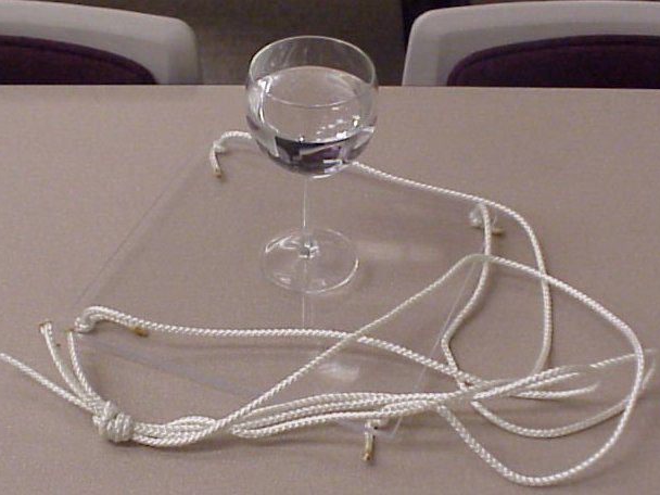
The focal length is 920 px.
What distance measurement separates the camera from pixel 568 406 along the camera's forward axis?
0.63 metres

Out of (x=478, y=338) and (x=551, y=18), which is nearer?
(x=478, y=338)

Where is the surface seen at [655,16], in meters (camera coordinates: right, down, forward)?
(0.35, -0.25, 1.00)

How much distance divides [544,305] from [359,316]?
0.46 feet

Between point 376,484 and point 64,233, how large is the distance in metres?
0.34

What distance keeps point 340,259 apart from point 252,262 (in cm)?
7

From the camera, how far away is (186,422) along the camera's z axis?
23.8 inches

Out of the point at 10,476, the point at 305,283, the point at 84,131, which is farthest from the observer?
the point at 84,131

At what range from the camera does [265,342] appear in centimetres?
67

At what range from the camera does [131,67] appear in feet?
3.20

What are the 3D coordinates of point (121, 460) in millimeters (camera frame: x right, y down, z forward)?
(-135, 138, 593)

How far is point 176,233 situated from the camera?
29.6 inches

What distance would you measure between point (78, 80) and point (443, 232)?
471 mm

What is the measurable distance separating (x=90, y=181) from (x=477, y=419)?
0.40 metres

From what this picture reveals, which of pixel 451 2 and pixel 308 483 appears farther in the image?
pixel 451 2

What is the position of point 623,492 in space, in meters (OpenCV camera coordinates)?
(0.19, 0.16, 0.58)

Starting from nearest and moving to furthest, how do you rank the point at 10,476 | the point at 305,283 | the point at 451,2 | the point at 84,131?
the point at 10,476 < the point at 305,283 < the point at 84,131 < the point at 451,2

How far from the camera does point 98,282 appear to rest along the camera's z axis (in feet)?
2.31

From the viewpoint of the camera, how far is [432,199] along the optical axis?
0.79 m

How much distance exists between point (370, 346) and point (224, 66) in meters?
1.64

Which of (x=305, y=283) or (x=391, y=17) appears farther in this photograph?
(x=391, y=17)

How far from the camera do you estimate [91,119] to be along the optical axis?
0.87 meters

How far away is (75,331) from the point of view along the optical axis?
2.19 feet
